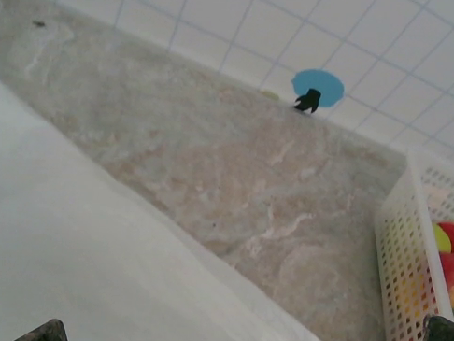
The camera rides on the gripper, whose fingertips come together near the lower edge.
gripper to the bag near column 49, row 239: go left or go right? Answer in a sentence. The lateral correction needed for the bag is to the left.
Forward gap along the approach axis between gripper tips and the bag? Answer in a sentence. Looking down the gripper's axis, the fingertips are behind the bag by 17.0 centimeters.
